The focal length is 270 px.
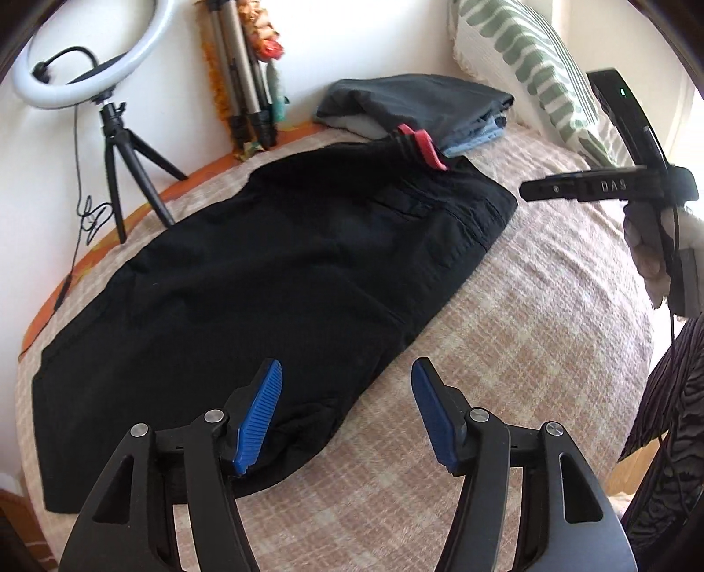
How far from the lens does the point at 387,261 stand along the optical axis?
0.695 ft

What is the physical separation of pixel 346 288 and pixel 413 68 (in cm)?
61.2

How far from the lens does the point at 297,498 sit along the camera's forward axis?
0.13 metres

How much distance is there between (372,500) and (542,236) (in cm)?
28.8

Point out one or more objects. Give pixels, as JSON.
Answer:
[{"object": "green-patterned pillow", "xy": [528, 57]}]

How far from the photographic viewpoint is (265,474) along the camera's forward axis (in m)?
0.12

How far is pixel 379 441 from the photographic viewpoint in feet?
0.48

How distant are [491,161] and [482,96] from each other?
115mm

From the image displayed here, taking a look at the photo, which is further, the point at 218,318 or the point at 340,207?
the point at 340,207

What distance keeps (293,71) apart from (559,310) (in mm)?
518

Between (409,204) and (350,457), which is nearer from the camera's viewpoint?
(350,457)

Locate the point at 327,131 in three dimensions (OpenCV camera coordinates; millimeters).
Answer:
(-33, -267, 396)

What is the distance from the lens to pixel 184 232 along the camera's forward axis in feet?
0.80

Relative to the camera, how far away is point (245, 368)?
0.17 metres

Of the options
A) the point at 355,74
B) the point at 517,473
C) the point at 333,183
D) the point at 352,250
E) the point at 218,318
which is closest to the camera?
the point at 517,473

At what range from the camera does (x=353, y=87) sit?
13.11 inches

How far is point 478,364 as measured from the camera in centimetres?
16.8

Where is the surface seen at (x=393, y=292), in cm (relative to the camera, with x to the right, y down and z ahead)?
(3.4, 0.1, 19.5)
